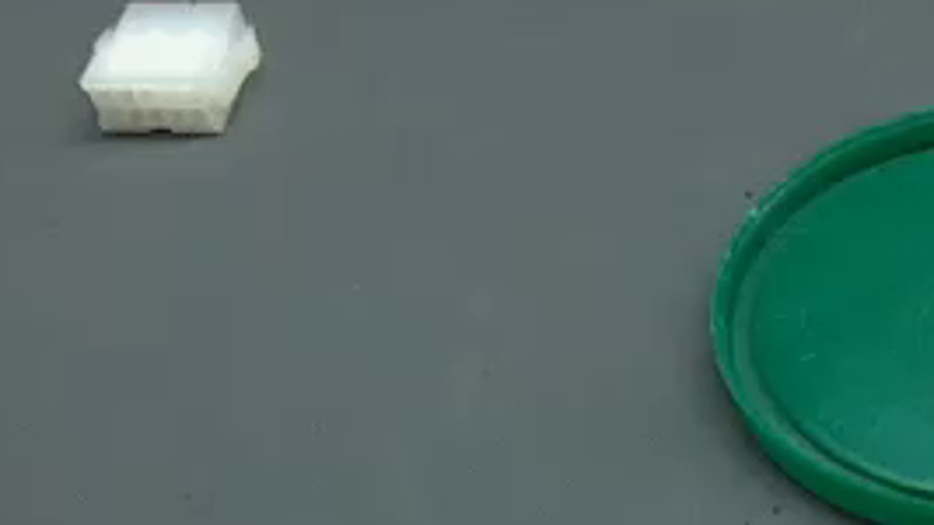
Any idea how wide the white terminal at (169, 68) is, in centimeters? Approximately 3.1 cm.
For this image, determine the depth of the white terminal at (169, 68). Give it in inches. Approximately 15.4 in.
